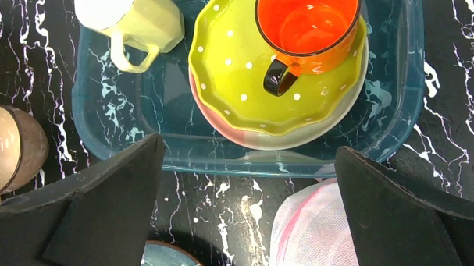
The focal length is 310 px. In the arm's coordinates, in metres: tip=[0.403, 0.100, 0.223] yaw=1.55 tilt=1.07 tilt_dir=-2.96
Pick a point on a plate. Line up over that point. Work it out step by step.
Plate: pixel (232, 58)
Going straight down, the gripper lands at: (301, 157)
Offset right in the picture ≈ -0.083 m
Offset up in the picture ≈ 0.118 m
Picture right, in the arm's axes = (cos(yaw), sin(yaw)) = (cos(1.55), sin(1.55)) = (0.021, 1.000)
Picture up, in the arm's axes = (-sin(yaw), cos(yaw)) = (-1.000, 0.021)
Move = offset right · picture right + offset up · picture up = -0.083 · (0.021, 1.000) + 0.118 · (-1.000, 0.021) = (-0.120, -0.081) m
Goal = tip + move = (0.403, 0.100) + (-0.120, -0.081) = (0.283, 0.019) m
Length of the move = √((-0.120)² + (-0.081)²) = 0.145 m
Already lined up (within 0.02 m)? 0.145 ≥ 0.02, so no
